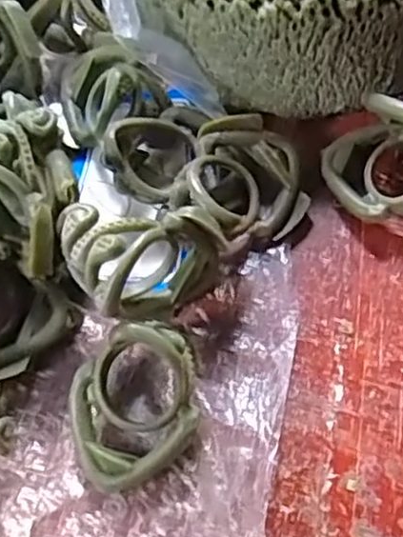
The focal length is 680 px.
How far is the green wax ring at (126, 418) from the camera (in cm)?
15.5
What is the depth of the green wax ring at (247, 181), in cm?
18.2
